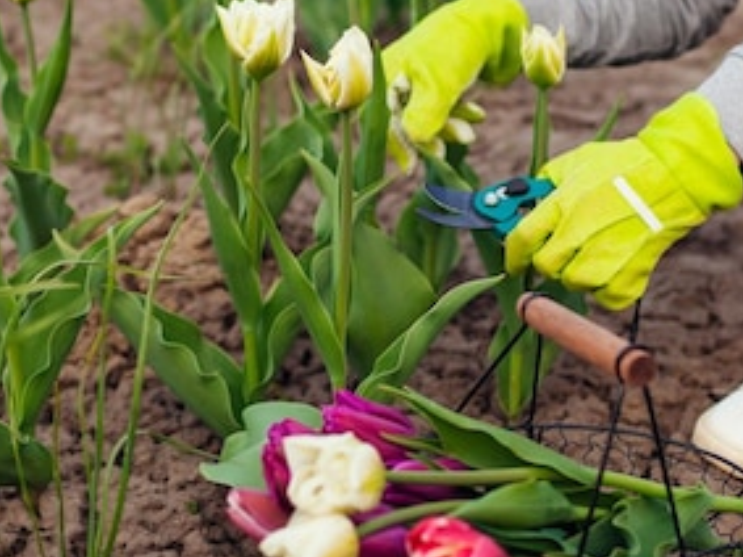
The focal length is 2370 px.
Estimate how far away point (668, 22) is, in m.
2.360
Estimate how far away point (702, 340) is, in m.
2.354
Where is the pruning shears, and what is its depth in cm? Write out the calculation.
Location: (487, 203)
Edges: (416, 211), (555, 187)
Size in pixels = sqrt((555 - 416)^2 + (211 - 187)^2) = 141 px
True size: about 11.5 cm
Distance = focal length * true size / size in pixels = 2370 * 11.5 / 141 = 193.3 cm
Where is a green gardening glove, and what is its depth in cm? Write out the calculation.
Location: (628, 203)
Edges: (510, 271), (723, 137)
Size in pixels = sqrt((723 - 510)^2 + (271 - 137)^2) = 252 px
True size: about 19.9 cm
Distance = focal length * true size / size in pixels = 2370 * 19.9 / 252 = 187.2 cm
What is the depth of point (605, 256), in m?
1.870
